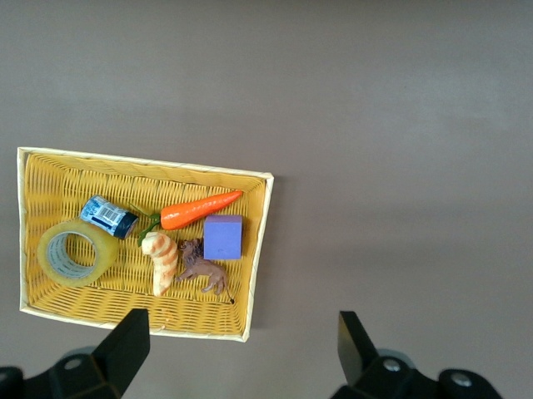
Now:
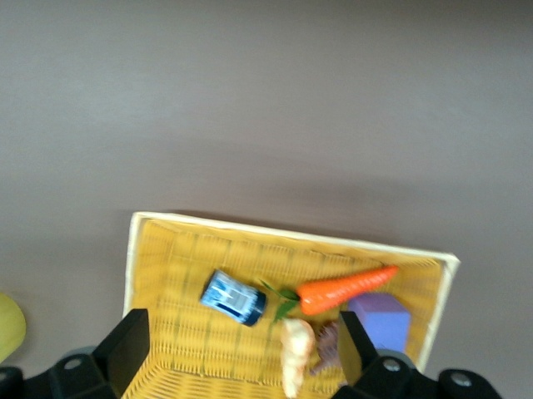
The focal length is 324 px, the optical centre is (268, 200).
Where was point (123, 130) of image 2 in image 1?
[17, 90]
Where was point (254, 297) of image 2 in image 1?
[123, 214]
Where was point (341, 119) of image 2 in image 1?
[185, 75]
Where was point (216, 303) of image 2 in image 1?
[92, 217]
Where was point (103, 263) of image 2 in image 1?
[12, 197]
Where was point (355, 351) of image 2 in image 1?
on the gripper
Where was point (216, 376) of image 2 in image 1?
[110, 288]
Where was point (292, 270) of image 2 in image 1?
[160, 198]
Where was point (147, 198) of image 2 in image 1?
[42, 144]
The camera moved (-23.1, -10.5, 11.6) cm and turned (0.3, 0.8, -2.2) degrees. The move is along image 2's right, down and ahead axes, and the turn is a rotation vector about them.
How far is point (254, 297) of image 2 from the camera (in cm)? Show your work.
In image 1: (123, 214)
Lens distortion: small
Corrected for the turn = (123, 214) rotated by (-0.3, -0.8, 2.2) degrees = (117, 210)
Shift in x = 117 − 254 = -137 px
Pixels from centre = 117 − 268 = -151 px
Depth = (focal length × move right − pixels from centre × move ahead) ÷ shift = (324 × (-23.1) − (-151) × 11.6) ÷ (-137) = (-7484.4 − (-1751.6)) ÷ (-137) = -5732.8 ÷ (-137) = 41.8 cm
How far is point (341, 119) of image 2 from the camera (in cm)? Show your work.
In image 1: (185, 75)
Lens distortion: small
Corrected for the turn = (185, 75) rotated by (-0.3, -0.8, 2.2) degrees = (185, 73)
Shift in x = 185 − 341 = -156 px
Pixels from centre = 185 − 268 = -83 px
Depth = (focal length × move right − pixels from centre × move ahead) ÷ shift = (324 × (-23.1) − (-83) × 11.6) ÷ (-156) = (-7484.4 − (-962.8)) ÷ (-156) = -6521.6 ÷ (-156) = 41.8 cm
